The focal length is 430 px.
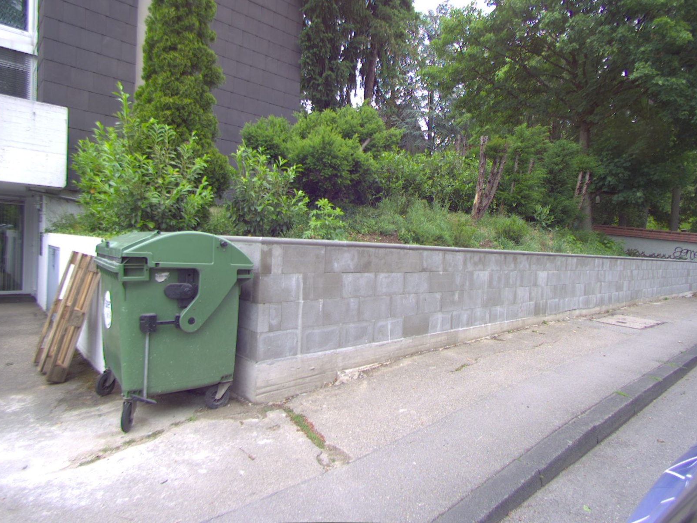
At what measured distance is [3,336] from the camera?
5.53 metres

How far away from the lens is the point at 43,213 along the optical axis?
7.53 m

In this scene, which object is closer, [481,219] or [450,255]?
[450,255]

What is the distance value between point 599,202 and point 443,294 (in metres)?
21.0

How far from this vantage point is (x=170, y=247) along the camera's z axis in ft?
10.6

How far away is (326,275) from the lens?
168 inches

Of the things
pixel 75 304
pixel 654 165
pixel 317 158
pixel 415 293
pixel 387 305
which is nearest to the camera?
pixel 75 304

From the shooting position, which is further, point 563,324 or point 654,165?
point 654,165

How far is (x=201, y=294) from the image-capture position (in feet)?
10.8

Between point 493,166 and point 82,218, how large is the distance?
29.6 ft

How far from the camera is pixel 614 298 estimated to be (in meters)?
10.1

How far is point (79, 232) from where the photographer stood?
6.35 meters

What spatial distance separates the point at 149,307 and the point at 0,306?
20.9ft

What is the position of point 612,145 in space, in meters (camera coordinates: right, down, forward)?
(10.39, -4.40, 17.39)

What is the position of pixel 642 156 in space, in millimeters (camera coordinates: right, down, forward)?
(11593, -3984, 17487)

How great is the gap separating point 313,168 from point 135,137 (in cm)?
266

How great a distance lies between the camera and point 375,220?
307 inches

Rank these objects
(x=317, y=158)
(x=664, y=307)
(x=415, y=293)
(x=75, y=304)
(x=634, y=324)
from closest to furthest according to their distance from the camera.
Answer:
1. (x=75, y=304)
2. (x=415, y=293)
3. (x=317, y=158)
4. (x=634, y=324)
5. (x=664, y=307)

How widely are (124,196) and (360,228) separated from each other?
3.89m

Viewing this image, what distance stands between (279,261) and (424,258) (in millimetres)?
2109

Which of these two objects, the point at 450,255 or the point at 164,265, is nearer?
the point at 164,265

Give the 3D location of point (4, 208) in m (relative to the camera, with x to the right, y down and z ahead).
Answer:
(-7.33, -1.08, 8.92)

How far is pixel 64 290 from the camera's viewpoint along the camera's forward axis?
177 inches
